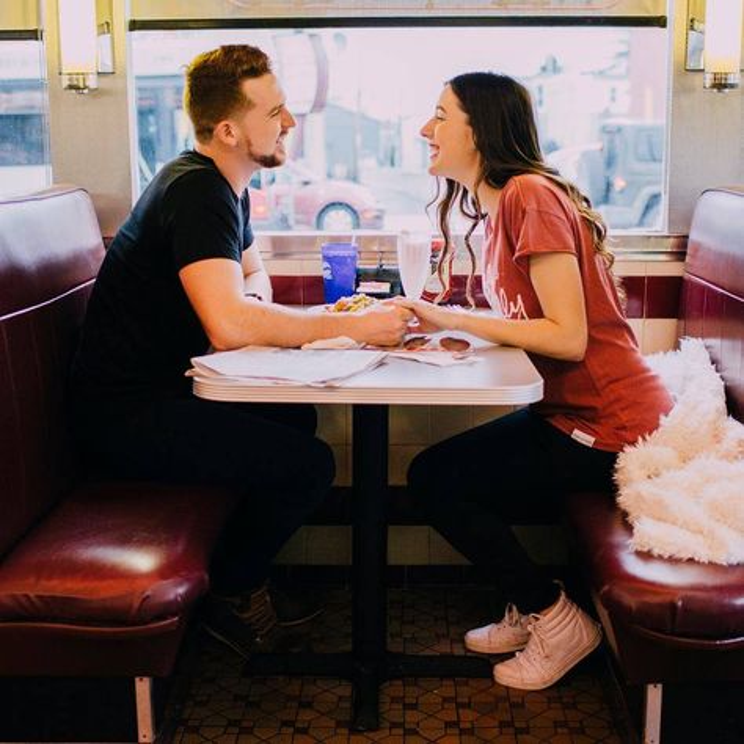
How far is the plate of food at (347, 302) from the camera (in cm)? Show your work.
Edge pixels: (314, 312), (374, 297)
Physical size ≈ 14.8 cm
Size in the image = sqrt((374 - 314)^2 + (312 - 297)^2) = 62 px
Focal length ≈ 1130 px
Depth = focal length * physical size / size in the image = 1130 * 14.8 / 62 = 269.7 cm
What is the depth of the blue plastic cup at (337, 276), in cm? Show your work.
Edge pixels: (335, 242), (335, 302)
Physical size ≈ 16.6 cm
Size in the image = 302 - 242 = 60 px
Depth = focal length * physical size / size in the image = 1130 * 16.6 / 60 = 312.6 cm
